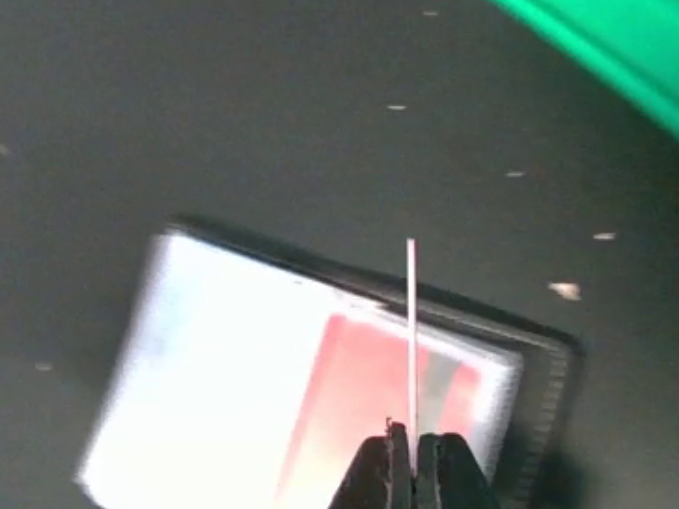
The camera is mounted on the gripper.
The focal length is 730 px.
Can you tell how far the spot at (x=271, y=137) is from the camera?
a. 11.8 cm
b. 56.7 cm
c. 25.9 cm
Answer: c
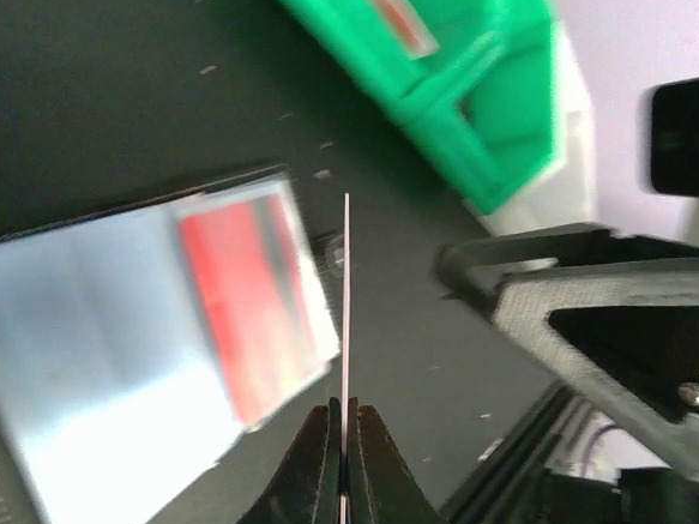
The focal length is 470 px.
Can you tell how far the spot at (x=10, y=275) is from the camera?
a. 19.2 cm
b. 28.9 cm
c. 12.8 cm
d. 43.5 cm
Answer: c
